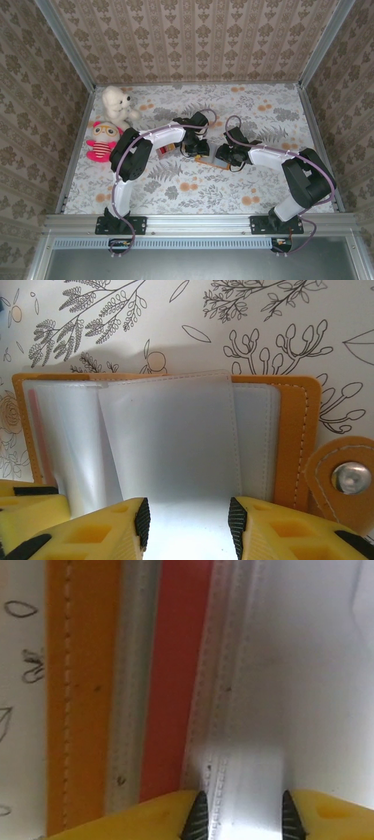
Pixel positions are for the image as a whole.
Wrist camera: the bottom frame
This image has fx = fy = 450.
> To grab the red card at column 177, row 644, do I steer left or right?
left
